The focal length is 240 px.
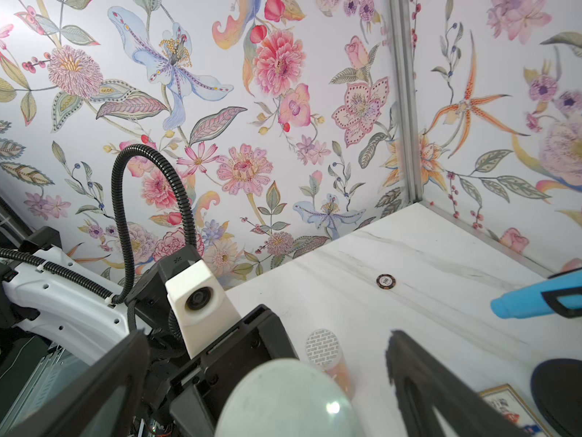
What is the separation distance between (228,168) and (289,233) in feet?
0.915

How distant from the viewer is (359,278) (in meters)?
0.636

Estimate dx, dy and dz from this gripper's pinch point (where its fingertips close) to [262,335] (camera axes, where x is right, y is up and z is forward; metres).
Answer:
(-0.015, -0.040, 0.102)

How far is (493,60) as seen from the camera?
1.526ft

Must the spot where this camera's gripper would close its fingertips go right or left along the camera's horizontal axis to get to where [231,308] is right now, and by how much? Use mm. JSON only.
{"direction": "left", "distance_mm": 40}

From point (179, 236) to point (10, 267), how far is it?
444mm

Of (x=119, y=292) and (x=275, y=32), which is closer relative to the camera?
(x=119, y=292)

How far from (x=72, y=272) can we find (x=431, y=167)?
82.5 cm

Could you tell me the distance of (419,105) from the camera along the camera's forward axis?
0.675 meters

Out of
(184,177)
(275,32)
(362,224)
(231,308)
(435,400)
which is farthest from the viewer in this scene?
(362,224)

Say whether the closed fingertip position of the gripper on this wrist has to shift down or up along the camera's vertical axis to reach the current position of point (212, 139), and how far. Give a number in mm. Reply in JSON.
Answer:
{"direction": "up", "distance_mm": 237}

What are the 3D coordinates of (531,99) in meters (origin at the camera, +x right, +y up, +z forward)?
(0.394, 0.185, 0.440)

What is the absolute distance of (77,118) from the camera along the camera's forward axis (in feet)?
1.641

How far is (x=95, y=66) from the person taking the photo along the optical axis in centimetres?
47.2

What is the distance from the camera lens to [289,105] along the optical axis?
62.1cm

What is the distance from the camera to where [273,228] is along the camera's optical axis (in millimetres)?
770

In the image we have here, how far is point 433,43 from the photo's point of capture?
1.840 ft

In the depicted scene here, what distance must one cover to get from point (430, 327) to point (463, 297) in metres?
0.093

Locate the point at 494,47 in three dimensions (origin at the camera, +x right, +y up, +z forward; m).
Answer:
(0.353, 0.281, 0.456)

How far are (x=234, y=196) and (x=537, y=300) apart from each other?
1.968 feet

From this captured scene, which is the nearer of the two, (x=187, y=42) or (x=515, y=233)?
(x=187, y=42)

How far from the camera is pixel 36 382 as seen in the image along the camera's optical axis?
2.116 feet

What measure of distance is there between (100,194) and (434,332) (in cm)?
80.1

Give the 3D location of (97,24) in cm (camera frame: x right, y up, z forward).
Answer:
(-39.5, 36.8, 44.5)

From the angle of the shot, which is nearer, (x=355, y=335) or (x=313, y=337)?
(x=313, y=337)

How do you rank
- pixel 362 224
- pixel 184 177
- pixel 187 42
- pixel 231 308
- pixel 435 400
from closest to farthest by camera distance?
pixel 435 400, pixel 231 308, pixel 187 42, pixel 184 177, pixel 362 224

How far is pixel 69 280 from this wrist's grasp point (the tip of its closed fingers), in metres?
0.312
